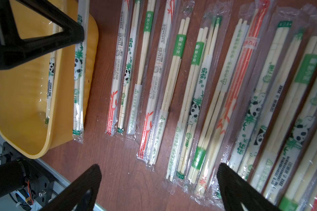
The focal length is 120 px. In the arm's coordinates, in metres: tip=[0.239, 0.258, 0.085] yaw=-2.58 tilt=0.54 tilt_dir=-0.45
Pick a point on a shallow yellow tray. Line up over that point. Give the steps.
Shallow yellow tray: at (24, 110)
Where the gripper would land: (177, 143)
Error right in the image ≈ -0.316 m
Error up in the image ≈ 0.037 m
Image right, in the arm's axes = (cos(yaw), sin(yaw)) = (cos(-2.58), sin(-2.58)) = (-0.846, -0.533)
Image up, in the arm's axes = (-sin(yaw), cos(yaw)) = (0.533, -0.846)
Move = error right * image right + error up * image up = -0.316 * (-0.846, -0.533) + 0.037 * (0.533, -0.846) = (0.287, 0.137) m
New position = tip + move = (0.239, 0.258) + (0.287, 0.137) = (0.526, 0.395) m
Distance to move = sqrt(0.287^2 + 0.137^2) = 0.318 m
Already lined up (within 0.02 m)? 0.318 >= 0.02, so no
